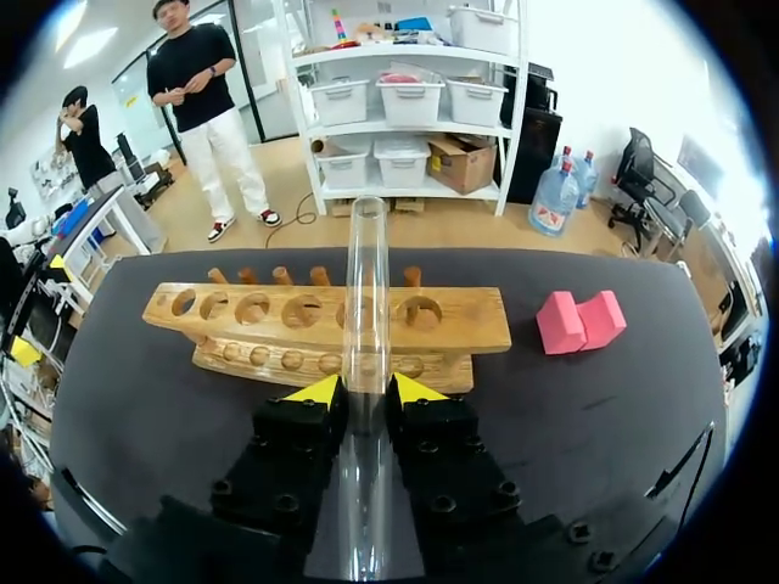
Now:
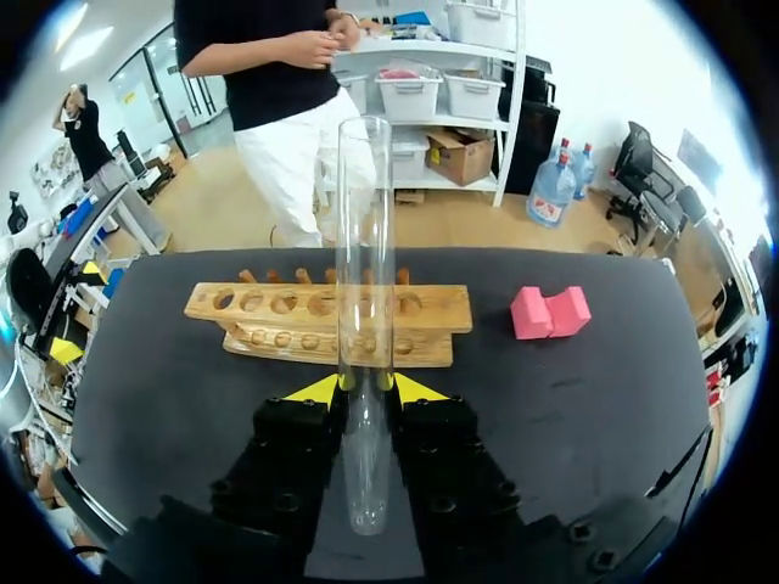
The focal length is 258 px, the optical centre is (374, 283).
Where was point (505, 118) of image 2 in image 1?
[507, 125]
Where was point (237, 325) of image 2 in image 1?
[208, 337]
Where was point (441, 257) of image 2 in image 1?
[453, 258]
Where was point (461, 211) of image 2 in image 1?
[463, 220]
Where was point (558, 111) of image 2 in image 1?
[560, 118]
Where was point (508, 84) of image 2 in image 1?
[510, 90]
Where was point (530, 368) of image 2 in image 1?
[561, 388]
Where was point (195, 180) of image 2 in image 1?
[193, 187]
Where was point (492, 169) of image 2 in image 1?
[494, 177]
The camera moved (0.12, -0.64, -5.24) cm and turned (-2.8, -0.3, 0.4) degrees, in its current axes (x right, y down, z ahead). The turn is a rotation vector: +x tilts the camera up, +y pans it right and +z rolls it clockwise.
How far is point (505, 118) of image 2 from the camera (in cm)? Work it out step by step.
Match in image 1: (507, 125)
Lens distortion: too large to triangulate
Estimated depth ≈ 108.6 cm
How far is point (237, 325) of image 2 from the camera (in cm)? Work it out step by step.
Match in image 1: (208, 337)
Lens distortion: too large to triangulate
Estimated depth ≈ 24.5 cm
